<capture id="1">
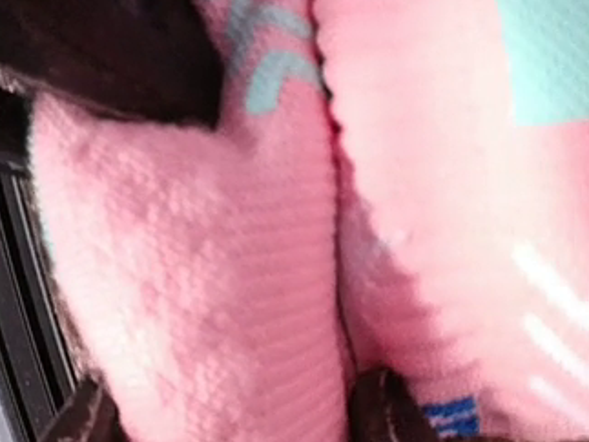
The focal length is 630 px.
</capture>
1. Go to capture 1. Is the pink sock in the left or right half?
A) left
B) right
B)
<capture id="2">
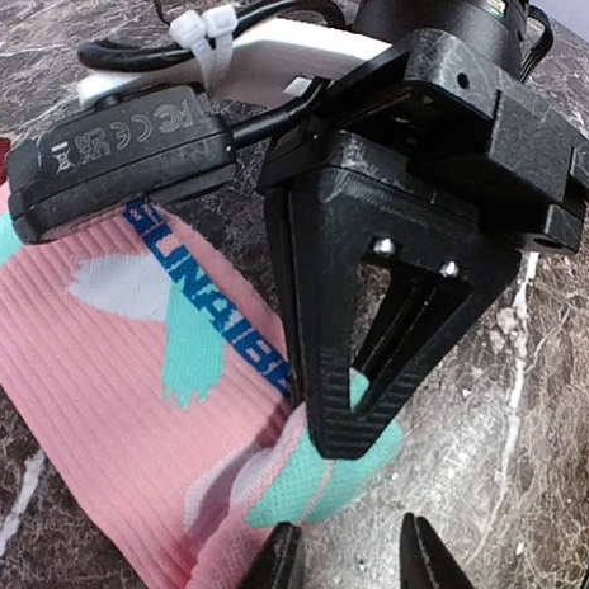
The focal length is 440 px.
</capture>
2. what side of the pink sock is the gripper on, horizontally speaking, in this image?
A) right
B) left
A)
